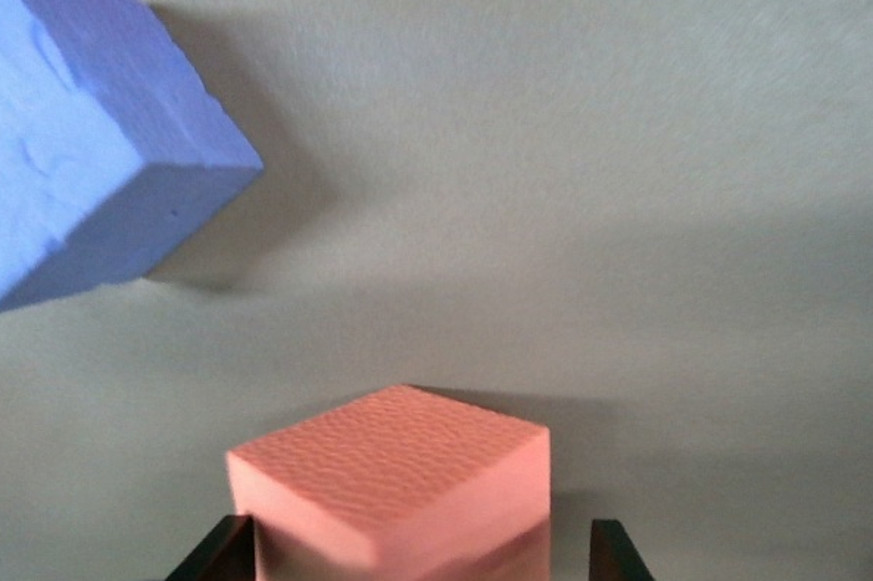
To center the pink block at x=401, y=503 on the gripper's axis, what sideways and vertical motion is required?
left 0.1 inches; up 1.1 inches
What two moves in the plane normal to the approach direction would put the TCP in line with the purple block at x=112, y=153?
left 2.4 inches; up 4.1 inches
